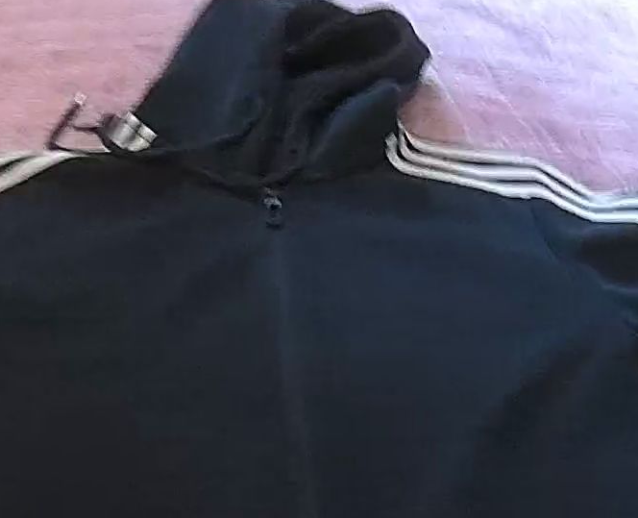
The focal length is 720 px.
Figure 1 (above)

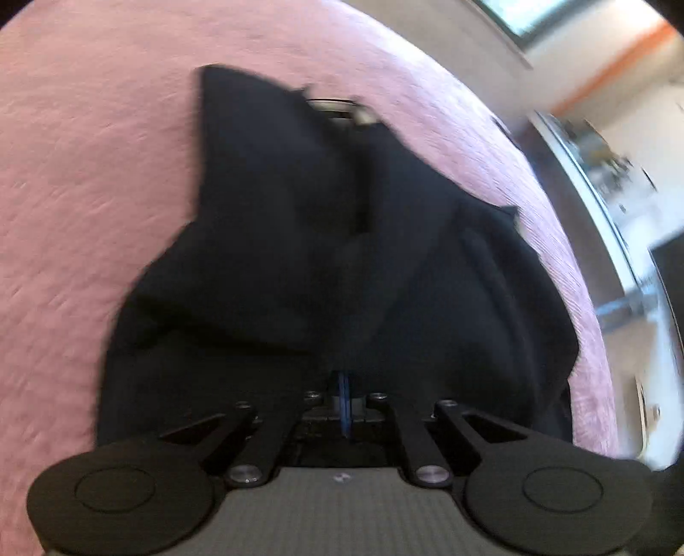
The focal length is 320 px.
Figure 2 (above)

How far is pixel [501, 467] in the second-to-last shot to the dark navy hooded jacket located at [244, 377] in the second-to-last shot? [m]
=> About 0.144 m.
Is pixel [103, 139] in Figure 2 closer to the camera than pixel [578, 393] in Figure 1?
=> Yep.
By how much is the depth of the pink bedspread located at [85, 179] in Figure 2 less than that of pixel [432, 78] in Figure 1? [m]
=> 0.550 m.
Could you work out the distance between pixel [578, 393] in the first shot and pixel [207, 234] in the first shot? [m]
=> About 0.253 m.
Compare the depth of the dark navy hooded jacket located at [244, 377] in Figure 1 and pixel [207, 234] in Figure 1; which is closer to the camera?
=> The dark navy hooded jacket located at [244, 377] in Figure 1.
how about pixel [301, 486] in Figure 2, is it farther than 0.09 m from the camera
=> Nope.
